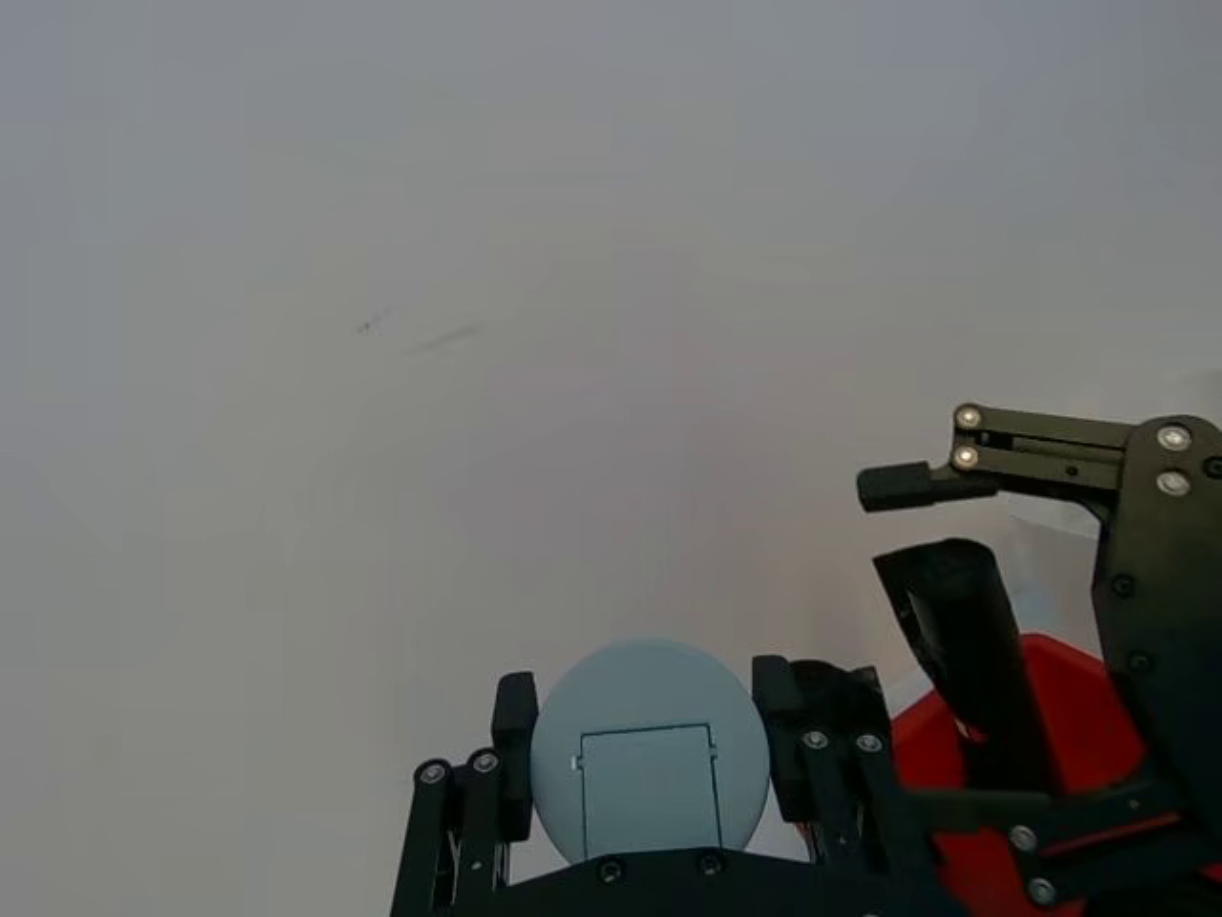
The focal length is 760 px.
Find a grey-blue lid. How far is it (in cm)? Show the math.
Pixel: (650, 751)
Edge pixels: (531, 757), (765, 738)
Span in the image = sqrt((765 - 531)^2 + (757 - 738)^2) = 235 px
Real span ≈ 5.1 cm
Distance = focal length * real span / span in the image = 760 * 5.1 / 235 = 16.5 cm
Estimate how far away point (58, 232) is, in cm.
31.6
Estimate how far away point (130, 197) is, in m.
0.323
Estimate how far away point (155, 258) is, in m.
0.330
